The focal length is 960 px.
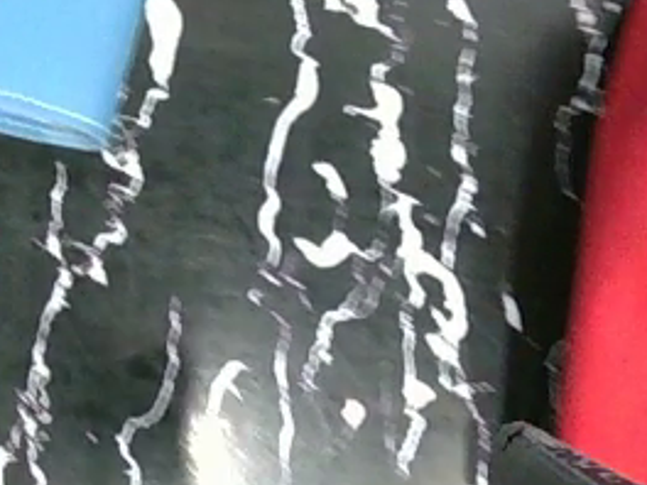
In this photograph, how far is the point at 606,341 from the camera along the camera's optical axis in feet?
0.888

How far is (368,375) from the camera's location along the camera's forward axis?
28.1 centimetres

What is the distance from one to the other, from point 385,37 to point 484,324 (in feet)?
0.298

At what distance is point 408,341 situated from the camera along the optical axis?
286mm

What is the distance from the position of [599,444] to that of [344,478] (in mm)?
71

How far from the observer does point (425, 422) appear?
28.5 cm

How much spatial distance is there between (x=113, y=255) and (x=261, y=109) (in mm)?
60

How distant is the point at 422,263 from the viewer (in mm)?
290

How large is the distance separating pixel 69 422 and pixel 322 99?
0.118 metres

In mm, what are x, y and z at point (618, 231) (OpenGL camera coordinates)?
(80, 3, -273)

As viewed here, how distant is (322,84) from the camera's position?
28.6 centimetres

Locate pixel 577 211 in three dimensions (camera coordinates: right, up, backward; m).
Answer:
(0.078, 0.009, -0.309)

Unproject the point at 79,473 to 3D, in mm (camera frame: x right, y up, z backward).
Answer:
(-66, -63, -250)

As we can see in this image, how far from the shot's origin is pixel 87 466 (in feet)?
0.823

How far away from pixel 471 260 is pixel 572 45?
7.8 centimetres

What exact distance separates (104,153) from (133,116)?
0.044 feet

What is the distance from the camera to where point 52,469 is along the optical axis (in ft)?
0.813

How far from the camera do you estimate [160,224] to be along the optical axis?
265 mm
